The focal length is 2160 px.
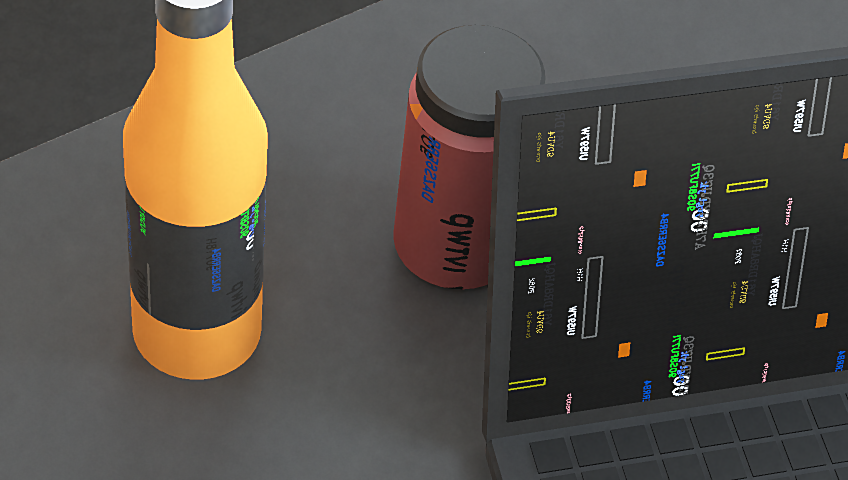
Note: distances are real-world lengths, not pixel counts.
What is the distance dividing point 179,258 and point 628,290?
19.4cm

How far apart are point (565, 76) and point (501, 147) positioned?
0.257 metres

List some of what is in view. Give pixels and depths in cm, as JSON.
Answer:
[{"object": "jar", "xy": [455, 151], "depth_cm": 94.8}]

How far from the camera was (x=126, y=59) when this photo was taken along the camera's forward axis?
2020mm

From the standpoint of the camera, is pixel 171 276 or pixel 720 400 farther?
pixel 720 400

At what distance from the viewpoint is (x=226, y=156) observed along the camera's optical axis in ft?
2.881

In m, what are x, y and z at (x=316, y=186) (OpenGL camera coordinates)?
(-0.053, 0.026, -1.066)

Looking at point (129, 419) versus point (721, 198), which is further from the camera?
point (129, 419)

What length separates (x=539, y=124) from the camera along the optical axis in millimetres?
871

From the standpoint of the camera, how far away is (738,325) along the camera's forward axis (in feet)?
3.164

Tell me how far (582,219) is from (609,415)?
0.116 meters

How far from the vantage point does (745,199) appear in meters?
0.921

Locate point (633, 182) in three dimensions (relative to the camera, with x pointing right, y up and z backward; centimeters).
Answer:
(8.7, 2.4, -90.0)

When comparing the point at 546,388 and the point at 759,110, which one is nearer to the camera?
the point at 759,110

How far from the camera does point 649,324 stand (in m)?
0.951

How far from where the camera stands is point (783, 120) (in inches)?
35.43

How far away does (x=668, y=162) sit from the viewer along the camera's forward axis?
89.9cm

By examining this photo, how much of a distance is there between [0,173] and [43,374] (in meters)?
0.121
